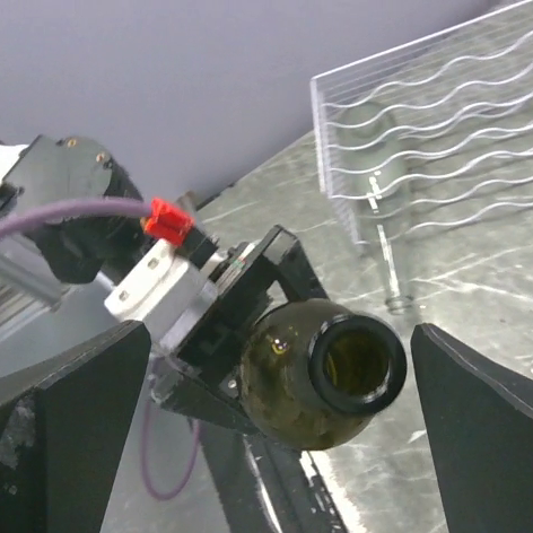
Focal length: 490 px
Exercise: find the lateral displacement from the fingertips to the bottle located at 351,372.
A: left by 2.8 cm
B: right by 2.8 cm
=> B: right by 2.8 cm
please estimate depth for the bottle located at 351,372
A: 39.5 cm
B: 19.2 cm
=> B: 19.2 cm
